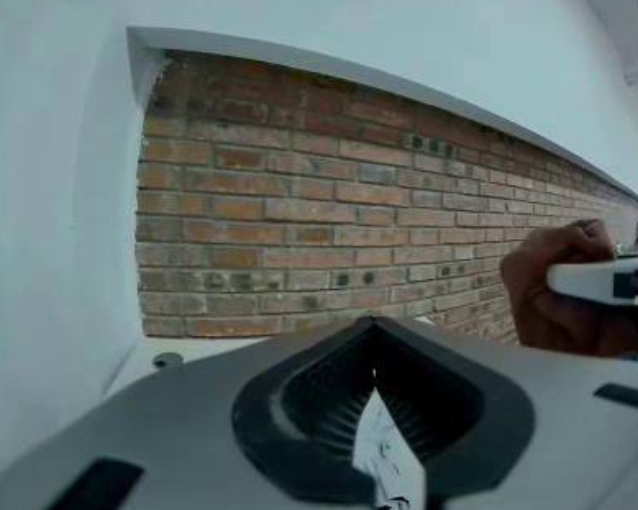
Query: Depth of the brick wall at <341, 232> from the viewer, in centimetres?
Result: Roughly 67.1 centimetres.
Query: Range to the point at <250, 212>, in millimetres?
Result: Roughly 608 millimetres.
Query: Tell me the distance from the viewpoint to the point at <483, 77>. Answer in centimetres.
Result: Roughly 51.8 centimetres.
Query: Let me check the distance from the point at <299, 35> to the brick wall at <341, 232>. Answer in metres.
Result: Roughly 0.493 metres.
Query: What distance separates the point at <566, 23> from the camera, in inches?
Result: Roughly 22.2 inches.
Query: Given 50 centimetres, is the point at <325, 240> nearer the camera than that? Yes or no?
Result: No.
